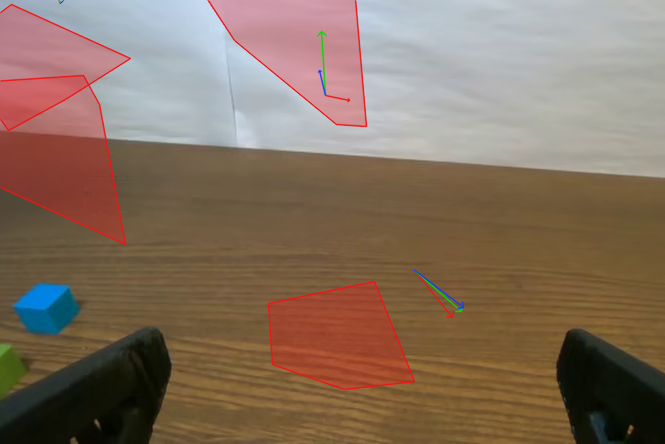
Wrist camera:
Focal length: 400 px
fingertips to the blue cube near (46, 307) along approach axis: 6.3 inches.
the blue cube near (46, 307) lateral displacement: Left by 9.6 inches.
